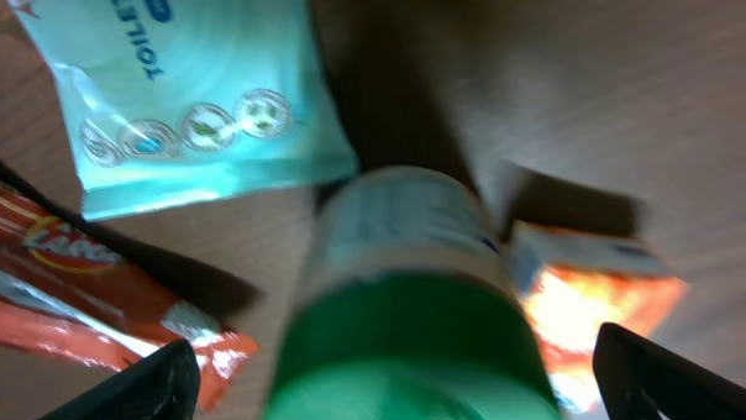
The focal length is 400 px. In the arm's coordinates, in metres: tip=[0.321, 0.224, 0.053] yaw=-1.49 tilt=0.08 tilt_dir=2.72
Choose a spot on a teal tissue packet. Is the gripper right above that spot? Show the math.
Teal tissue packet: pixel (193, 105)
Spot straight below the gripper: (394, 228)
Error right in the image ≈ -0.053 m
Error up in the image ≈ 0.052 m
Image right, in the arm's axes = (cos(yaw), sin(yaw)) = (cos(-1.49), sin(-1.49)) = (0.081, -0.997)
Image up, in the arm's axes = (-sin(yaw), cos(yaw)) = (0.997, 0.081)
Move = error right × image right + error up × image up = -0.053 × (0.081, -0.997) + 0.052 × (0.997, 0.081) = (0.048, 0.057) m
New position = tip + move = (0.321, 0.224) + (0.048, 0.057) = (0.369, 0.281) m
Distance to move = √(0.048² + 0.057²) = 0.075 m
Lined up (within 0.02 m)? 0.075 ≥ 0.02, so no
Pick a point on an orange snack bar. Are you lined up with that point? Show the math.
Orange snack bar: pixel (80, 297)
Spot straight below the gripper: (394, 228)
Error right in the image ≈ -0.112 m
Error up in the image ≈ -0.017 m
Image right, in the arm's axes = (cos(yaw), sin(yaw)) = (cos(-1.49), sin(-1.49)) = (0.081, -0.997)
Image up, in the arm's axes = (-sin(yaw), cos(yaw)) = (0.997, 0.081)
Move = error right × image right + error up × image up = -0.112 × (0.081, -0.997) + (-0.017) × (0.997, 0.081) = (-0.026, 0.110) m
New position = tip + move = (0.321, 0.224) + (-0.026, 0.110) = (0.295, 0.334) m
Distance to move = √((-0.026)² + 0.110²) = 0.113 m
Lined up (within 0.02 m)? 0.113 ≥ 0.02, so no
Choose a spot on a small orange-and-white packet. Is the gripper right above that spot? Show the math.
Small orange-and-white packet: pixel (602, 297)
Spot straight below the gripper: (394, 228)
Error right in the image ≈ 0.069 m
Error up in the image ≈ -0.008 m
Image right, in the arm's axes = (cos(yaw), sin(yaw)) = (cos(-1.49), sin(-1.49)) = (0.081, -0.997)
Image up, in the arm's axes = (-sin(yaw), cos(yaw)) = (0.997, 0.081)
Move = error right × image right + error up × image up = 0.069 × (0.081, -0.997) + (-0.008) × (0.997, 0.081) = (-0.002, -0.069) m
New position = tip + move = (0.321, 0.224) + (-0.002, -0.069) = (0.319, 0.155) m
Distance to move = √((-0.002)² + (-0.069)²) = 0.069 m
Lined up (within 0.02 m)? 0.069 ≥ 0.02, so no
